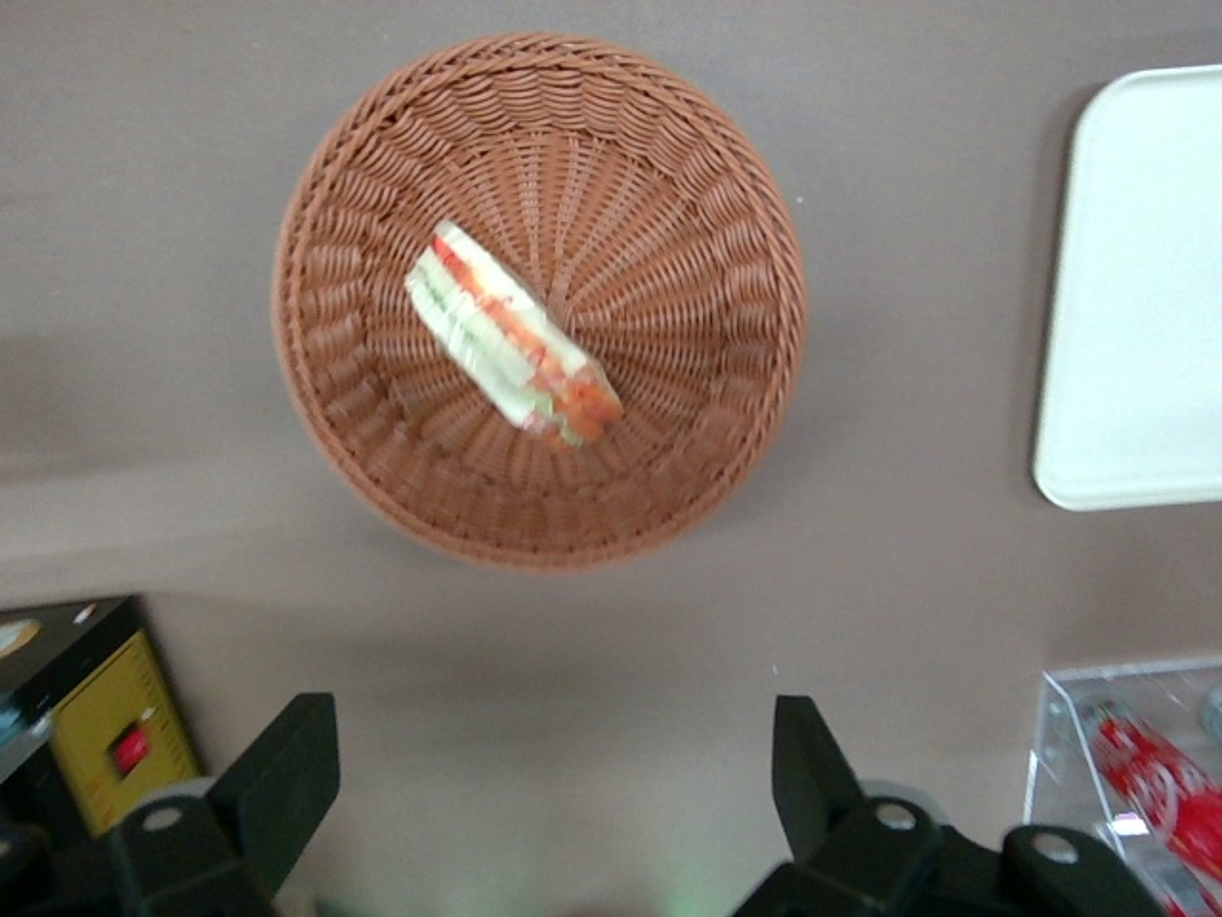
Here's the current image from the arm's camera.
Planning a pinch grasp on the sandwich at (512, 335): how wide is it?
4.9 cm
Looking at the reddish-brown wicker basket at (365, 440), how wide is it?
28.5 cm
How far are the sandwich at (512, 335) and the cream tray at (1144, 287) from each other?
39.2 cm
